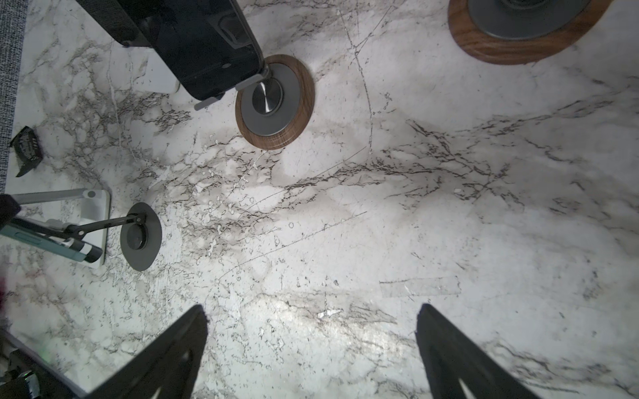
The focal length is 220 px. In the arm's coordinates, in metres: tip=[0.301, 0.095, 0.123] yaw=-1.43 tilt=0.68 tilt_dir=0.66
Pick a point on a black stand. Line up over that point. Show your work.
Black stand: at (140, 236)
Spot straight below the gripper: (354, 266)
Offset right in the image ~ -0.279 m
Offset up in the image ~ 0.016 m
Image right, in the arm's axes = (cos(yaw), sin(yaw)) = (cos(-1.43), sin(-1.43)) = (0.140, -0.990)
Image up, in the arm's axes = (-sin(yaw), cos(yaw)) = (0.990, 0.140)
Move = offset right * image right + offset up * image up = -0.279 * (0.140, -0.990) + 0.016 * (0.990, 0.140) = (-0.023, 0.278) m
Goal = tip + move = (0.301, 0.095) + (-0.023, 0.278) = (0.278, 0.373) m
Length of the move = sqrt((-0.023)**2 + 0.278**2) = 0.279 m
Lined up before moving (within 0.02 m)? 0.279 >= 0.02, so no
